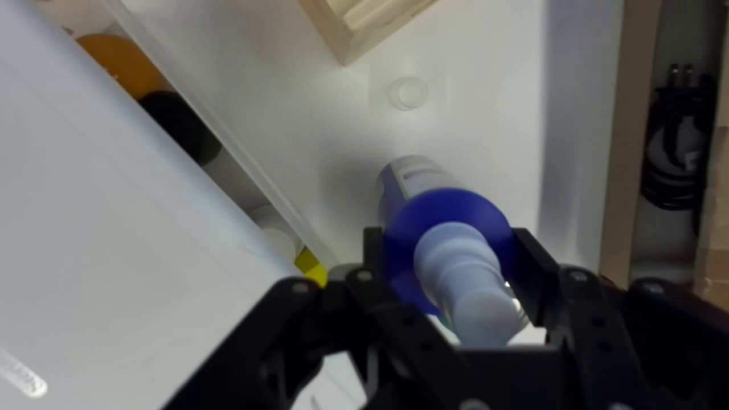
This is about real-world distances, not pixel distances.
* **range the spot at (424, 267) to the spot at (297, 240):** 19.7 centimeters
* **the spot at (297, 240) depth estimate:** 33.0 centimeters
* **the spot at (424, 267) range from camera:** 14.8 centimeters
